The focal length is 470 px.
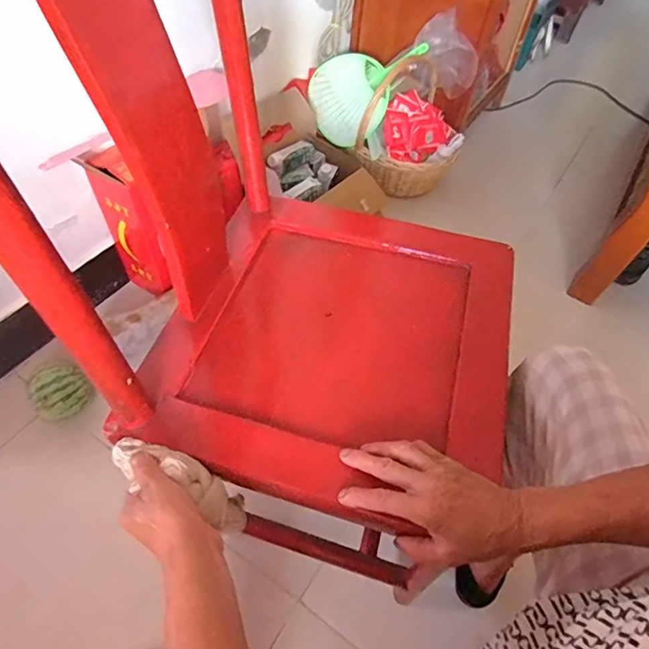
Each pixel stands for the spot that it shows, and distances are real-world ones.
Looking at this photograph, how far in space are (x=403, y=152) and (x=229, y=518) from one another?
3.632ft

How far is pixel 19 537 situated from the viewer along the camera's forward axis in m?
0.95

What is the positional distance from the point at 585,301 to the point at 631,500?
948mm

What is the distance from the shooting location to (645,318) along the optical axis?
3.986ft

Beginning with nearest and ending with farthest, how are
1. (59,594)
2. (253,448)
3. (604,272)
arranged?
1. (253,448)
2. (59,594)
3. (604,272)

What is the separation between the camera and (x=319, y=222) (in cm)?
68.4

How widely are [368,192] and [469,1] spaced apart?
0.63 metres

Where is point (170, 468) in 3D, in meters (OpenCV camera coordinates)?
(-0.141, 0.132, 0.444)

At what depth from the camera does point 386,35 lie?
55.61 inches

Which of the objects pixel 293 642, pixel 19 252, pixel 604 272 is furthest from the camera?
pixel 604 272

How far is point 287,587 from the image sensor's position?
784 mm

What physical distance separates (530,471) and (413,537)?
18.6 cm

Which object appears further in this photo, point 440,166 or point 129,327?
point 440,166

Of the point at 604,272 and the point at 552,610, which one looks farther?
the point at 604,272

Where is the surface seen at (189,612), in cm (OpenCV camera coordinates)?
(-9.4, 20.2, 34.2)

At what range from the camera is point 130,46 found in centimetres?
38.3

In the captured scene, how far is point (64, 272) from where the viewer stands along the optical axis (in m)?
0.34

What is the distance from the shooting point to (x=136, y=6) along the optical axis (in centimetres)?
38.4

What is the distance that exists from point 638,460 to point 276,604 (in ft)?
1.90

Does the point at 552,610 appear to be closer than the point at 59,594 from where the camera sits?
Yes

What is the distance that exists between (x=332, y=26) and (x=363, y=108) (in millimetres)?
264

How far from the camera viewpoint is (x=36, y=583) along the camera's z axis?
0.93 m

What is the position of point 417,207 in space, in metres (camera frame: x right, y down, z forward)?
(0.316, -0.398, 1.579)
